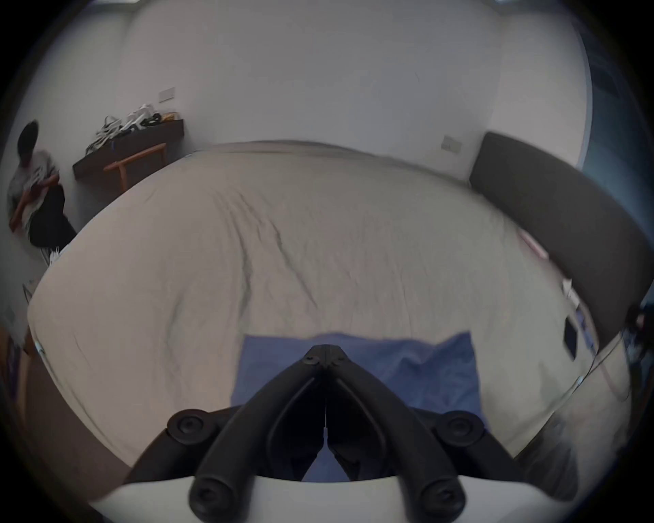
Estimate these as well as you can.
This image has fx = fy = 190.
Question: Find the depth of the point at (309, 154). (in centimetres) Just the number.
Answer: 88.3

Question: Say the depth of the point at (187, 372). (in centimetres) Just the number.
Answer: 15.0

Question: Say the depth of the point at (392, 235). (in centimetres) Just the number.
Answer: 39.8

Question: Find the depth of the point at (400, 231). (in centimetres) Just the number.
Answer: 41.6

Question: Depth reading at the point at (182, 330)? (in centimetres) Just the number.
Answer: 18.3

